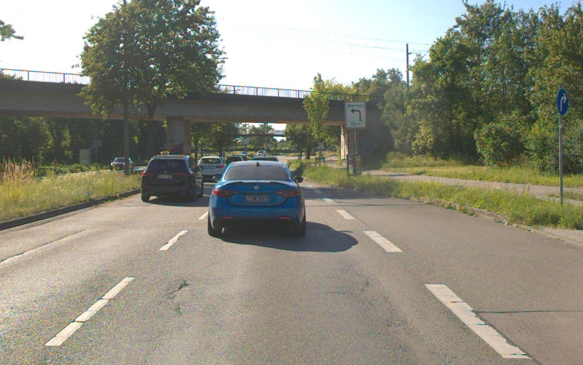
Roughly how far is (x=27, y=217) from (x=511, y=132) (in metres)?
24.6

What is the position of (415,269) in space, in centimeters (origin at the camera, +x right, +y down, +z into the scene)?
(171, 115, 975)

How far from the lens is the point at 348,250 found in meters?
11.8

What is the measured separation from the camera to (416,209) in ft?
65.7

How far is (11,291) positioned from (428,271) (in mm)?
5267

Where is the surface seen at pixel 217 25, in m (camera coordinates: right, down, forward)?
(-4.39, -8.92, 41.55)

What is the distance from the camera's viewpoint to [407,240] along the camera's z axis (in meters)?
12.9

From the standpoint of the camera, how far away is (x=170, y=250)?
11544 mm

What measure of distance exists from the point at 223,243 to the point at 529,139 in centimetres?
2065

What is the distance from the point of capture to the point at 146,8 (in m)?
39.4

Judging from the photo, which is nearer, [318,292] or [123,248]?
[318,292]

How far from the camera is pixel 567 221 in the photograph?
14.7m

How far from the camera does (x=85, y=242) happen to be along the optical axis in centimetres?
1273

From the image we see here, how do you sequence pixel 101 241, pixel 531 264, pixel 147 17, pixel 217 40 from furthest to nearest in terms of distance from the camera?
pixel 217 40, pixel 147 17, pixel 101 241, pixel 531 264

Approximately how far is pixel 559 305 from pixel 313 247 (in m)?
5.25

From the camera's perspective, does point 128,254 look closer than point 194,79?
Yes

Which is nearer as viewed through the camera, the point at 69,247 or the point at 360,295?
the point at 360,295

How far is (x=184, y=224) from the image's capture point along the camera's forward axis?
16.2 meters

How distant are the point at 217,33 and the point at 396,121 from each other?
26124 millimetres

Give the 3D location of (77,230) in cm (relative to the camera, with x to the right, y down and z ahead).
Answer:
(-459, 97, 1512)

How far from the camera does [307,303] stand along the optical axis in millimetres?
7603

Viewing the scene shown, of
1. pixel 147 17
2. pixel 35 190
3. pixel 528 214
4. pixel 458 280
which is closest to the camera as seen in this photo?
pixel 458 280

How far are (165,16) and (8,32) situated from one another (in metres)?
38.9
